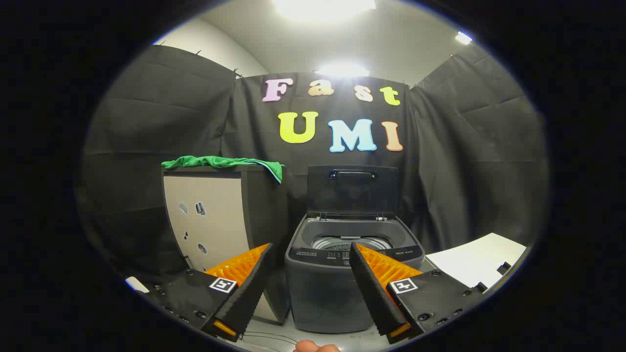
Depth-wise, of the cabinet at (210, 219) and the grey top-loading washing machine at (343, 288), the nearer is the grey top-loading washing machine.
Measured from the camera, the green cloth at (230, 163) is 31.9 centimetres away.
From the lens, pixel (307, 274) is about 29.1 centimetres away.
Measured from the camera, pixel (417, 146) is 107.8 centimetres away.
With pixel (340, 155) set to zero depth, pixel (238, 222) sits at -81.1 centimetres.
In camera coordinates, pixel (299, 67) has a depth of 204.7 centimetres.
